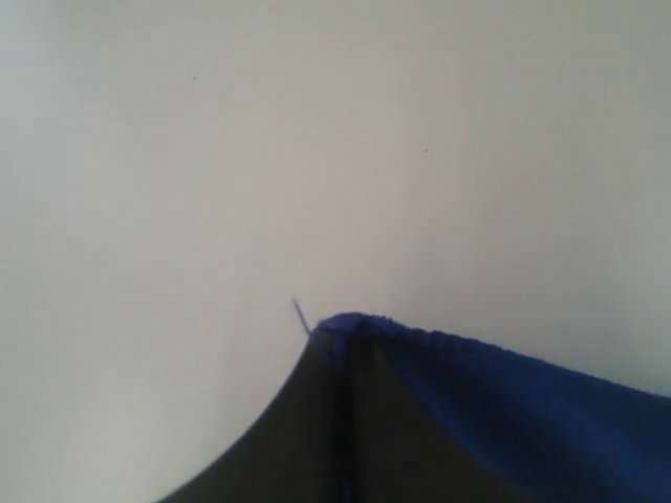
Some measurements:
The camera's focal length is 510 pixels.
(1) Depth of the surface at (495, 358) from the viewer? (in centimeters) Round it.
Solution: ~19 cm
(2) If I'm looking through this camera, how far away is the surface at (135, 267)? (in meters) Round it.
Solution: ~0.21 m
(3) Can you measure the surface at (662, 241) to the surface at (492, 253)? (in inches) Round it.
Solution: ~3 in
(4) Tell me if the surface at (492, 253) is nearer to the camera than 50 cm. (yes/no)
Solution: yes
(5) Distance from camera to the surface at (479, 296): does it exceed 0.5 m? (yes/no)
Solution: no
